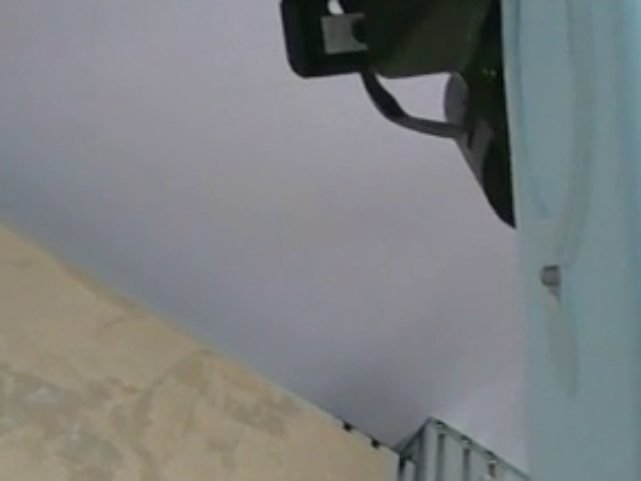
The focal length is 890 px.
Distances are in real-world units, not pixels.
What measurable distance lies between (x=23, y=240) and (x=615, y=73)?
0.686 meters

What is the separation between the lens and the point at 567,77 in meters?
0.102

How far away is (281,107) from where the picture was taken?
734mm

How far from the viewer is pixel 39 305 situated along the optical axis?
0.662 m

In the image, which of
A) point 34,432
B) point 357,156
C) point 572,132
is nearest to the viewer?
point 572,132

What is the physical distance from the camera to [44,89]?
75.5 cm

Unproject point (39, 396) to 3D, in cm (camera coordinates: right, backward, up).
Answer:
(-18.2, -58.2, -10.2)

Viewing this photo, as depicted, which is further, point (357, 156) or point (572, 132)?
point (357, 156)

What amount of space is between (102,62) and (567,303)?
2.223 ft

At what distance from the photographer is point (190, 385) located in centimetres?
68.1

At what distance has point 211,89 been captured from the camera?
737mm

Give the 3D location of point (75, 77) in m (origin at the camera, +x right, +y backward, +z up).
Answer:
(-0.195, -0.748, 0.128)

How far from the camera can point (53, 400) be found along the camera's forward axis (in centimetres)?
58.6

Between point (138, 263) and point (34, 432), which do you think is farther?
point (138, 263)

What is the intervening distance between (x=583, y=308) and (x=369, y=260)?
2.196ft

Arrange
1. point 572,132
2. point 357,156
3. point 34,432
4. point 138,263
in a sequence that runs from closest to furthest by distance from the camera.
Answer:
point 572,132 < point 34,432 < point 357,156 < point 138,263

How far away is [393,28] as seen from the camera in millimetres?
194

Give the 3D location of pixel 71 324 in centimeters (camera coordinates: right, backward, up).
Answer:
(-18.3, -66.3, -6.3)

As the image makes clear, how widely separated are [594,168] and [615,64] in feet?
0.040

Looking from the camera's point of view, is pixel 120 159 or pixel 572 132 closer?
pixel 572 132

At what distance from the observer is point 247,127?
0.743m

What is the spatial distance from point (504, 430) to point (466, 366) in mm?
83

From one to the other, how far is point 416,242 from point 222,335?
19.6 centimetres
